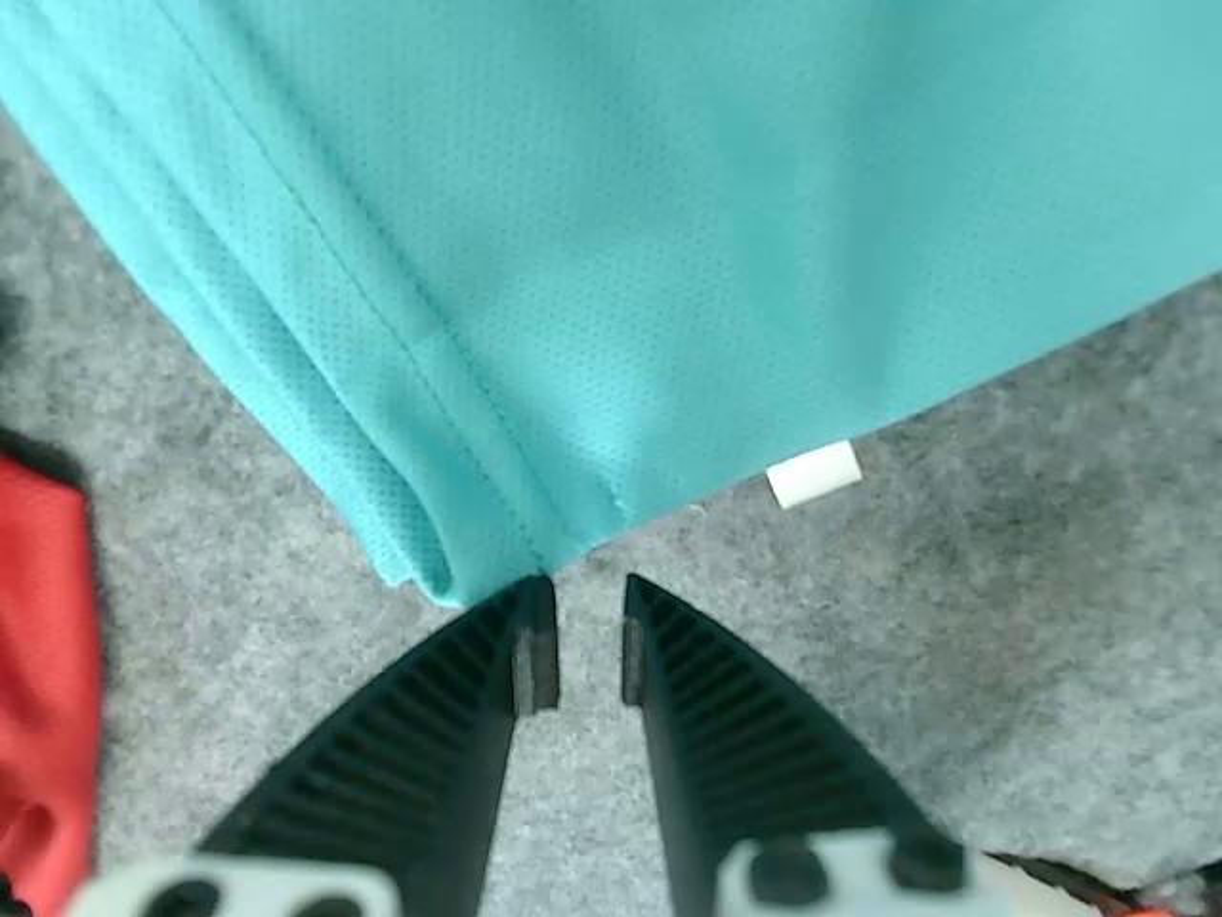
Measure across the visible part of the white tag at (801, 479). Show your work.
True size ≈ 1.4 cm
Endpoints: (771, 491), (857, 458)
Apparent size = √((857 - 771)² + (491 - 458)²) = 92 px
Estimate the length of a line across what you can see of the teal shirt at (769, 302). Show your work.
True size ≈ 14.0 cm
Endpoints: (155, 302), (1150, 302)
Apparent size = 1150 - 155 = 995 px
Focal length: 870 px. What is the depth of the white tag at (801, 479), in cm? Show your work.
Depth = focal length · true size / apparent size = 870 · 1.4 / 92 = 13.2 cm
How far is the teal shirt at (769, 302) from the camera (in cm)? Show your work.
Depth = focal length · true size / apparent size = 870 · 14.0 / 995 = 12.2 cm
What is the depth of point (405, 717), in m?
0.10
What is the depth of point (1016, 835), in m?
0.19
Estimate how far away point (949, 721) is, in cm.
17.4
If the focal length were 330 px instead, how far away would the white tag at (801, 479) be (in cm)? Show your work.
Depth = focal length · true size / apparent size = 330 · 1.4 / 92 = 5.0 cm
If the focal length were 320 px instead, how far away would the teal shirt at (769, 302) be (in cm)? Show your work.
Depth = focal length · true size / apparent size = 320 · 14.0 / 995 = 4.5 cm
